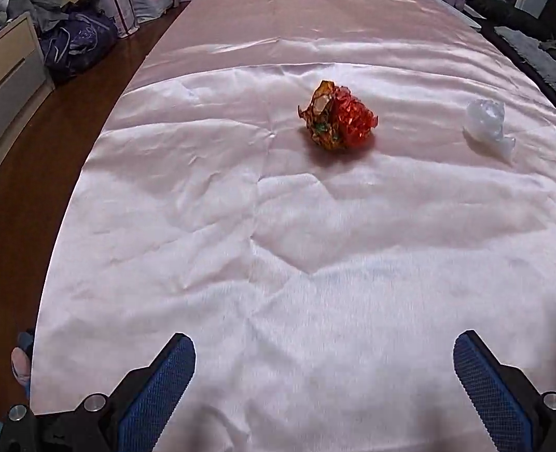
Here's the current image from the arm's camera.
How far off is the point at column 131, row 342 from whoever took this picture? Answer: ~15.1 centimeters.
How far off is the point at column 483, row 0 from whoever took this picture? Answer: ~110.4 centimeters.
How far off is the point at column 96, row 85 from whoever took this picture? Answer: ~117.0 centimeters.
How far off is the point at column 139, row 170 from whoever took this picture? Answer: ~22.2 centimeters.
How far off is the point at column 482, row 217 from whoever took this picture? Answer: ~18.5 centimeters.
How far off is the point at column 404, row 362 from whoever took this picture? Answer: ~13.8 centimeters.
